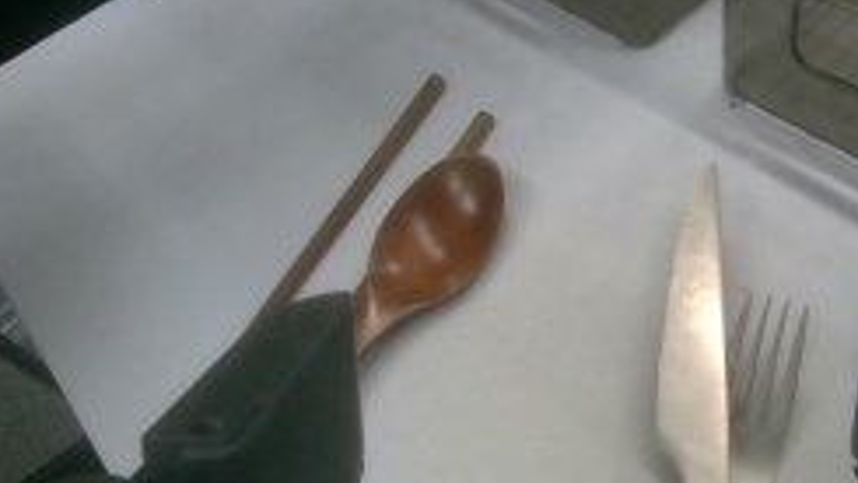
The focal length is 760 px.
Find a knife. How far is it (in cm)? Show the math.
Position in the image: (691, 362)
Opposite edges: (660, 437), (726, 435)
Size in pixels = sqrt((726 - 660)^2 + (437 - 435)^2) = 66 px
Actual size ≈ 1.9 cm
Depth = focal length * actual size / size in pixels = 760 * 1.9 / 66 = 21.9 cm
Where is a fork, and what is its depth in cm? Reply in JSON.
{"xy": [765, 383], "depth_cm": 23.4}
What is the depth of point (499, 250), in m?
0.283
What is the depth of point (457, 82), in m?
0.338
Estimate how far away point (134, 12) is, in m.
0.419
